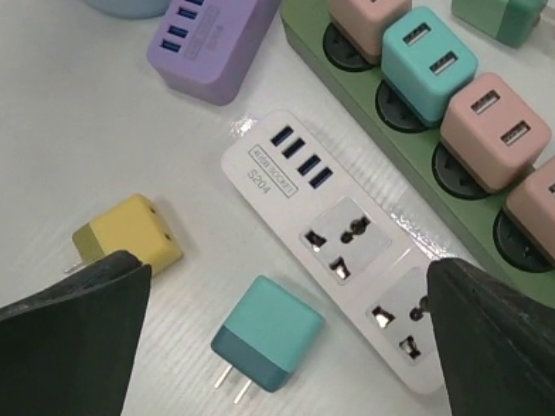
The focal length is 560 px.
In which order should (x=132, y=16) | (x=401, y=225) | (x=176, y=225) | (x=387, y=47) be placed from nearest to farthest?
(x=387, y=47)
(x=401, y=225)
(x=176, y=225)
(x=132, y=16)

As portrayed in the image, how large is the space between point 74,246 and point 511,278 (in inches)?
9.56

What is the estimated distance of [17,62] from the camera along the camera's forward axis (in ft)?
1.213

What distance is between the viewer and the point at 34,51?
14.52 inches

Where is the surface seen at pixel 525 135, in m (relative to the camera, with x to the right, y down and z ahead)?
(0.100, -0.029, 0.220)

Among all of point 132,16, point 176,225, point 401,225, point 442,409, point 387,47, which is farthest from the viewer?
point 132,16

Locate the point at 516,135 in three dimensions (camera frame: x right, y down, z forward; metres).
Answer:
(0.097, -0.030, 0.223)

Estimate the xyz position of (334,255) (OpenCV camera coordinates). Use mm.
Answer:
(28, 23, 271)

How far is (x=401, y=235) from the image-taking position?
0.268 metres

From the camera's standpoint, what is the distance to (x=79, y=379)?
0.108m

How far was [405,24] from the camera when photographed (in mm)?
240

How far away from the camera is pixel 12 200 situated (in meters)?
0.349

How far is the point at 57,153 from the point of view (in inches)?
13.75

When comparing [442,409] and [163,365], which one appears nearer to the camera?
[442,409]

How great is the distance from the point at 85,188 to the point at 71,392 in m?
0.253

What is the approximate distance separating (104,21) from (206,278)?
183 mm

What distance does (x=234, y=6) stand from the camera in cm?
31.2

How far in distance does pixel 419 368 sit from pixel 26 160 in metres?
0.265

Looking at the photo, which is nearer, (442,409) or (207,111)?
(442,409)

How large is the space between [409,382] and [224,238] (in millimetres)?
127

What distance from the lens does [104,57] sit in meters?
0.357

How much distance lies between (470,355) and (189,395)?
0.716 feet
